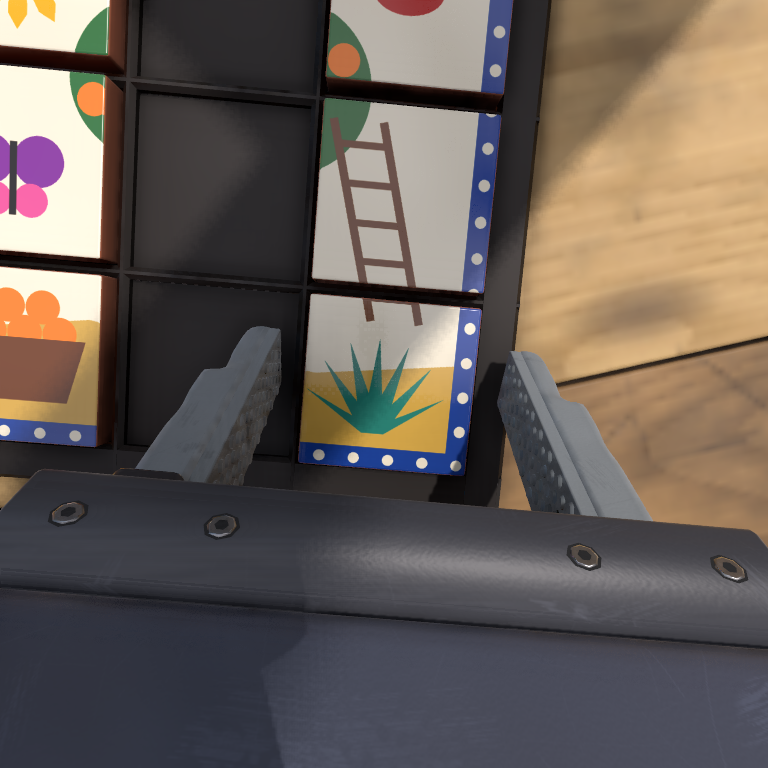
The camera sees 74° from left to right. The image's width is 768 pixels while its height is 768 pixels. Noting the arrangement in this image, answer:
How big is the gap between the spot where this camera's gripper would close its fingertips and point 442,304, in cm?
2.8

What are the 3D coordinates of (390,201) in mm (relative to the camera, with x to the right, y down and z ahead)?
(2, -57, 158)

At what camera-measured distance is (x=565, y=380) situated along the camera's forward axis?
181 mm

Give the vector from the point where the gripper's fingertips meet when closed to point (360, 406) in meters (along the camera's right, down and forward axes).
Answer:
(-0.010, 0.013, 0.000)

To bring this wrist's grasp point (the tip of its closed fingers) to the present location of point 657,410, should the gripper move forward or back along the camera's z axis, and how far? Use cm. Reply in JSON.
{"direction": "forward", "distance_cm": 1.9}

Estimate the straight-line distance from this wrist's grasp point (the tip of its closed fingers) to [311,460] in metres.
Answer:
0.040

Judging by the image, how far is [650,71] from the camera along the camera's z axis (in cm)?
17.2

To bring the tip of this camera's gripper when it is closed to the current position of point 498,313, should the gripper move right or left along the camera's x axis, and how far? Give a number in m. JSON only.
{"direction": "right", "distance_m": 0.036}

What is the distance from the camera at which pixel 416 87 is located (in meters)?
0.156

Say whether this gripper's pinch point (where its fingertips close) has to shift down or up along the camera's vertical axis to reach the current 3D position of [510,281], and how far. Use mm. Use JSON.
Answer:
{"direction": "up", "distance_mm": 29}

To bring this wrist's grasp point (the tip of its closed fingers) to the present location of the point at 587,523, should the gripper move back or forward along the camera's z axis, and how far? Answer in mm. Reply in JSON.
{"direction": "back", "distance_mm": 87}

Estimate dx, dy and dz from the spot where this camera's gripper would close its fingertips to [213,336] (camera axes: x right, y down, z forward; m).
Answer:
(-0.061, -0.011, 0.009)

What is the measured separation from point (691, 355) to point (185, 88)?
19.5cm

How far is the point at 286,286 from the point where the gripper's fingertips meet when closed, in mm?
44

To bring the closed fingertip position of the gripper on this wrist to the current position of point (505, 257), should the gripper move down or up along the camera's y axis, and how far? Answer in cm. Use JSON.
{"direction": "up", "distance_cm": 3.6}

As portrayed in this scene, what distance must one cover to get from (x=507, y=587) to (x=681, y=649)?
0.81 inches

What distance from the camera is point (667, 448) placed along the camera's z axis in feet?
0.603

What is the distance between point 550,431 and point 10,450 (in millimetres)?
173

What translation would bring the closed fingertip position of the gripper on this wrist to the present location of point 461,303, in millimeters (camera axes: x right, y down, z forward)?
(23, -21, 6)

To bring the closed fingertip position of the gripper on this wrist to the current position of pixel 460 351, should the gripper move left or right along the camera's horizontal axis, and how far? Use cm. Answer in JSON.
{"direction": "right", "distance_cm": 2.2}
